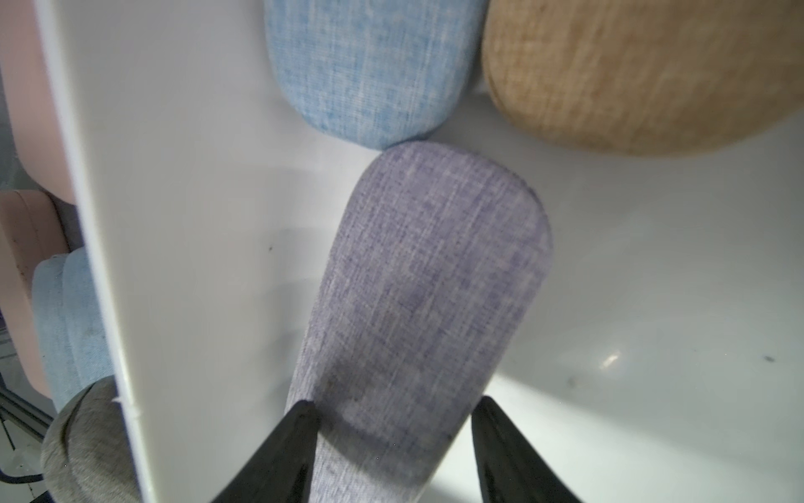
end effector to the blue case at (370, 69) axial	17mm
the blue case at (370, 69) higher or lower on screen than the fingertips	Higher
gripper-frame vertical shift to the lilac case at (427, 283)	Up 48mm
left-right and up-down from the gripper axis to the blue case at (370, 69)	Left 7mm, up 94mm
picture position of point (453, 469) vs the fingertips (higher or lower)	Lower
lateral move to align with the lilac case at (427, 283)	Right 8mm
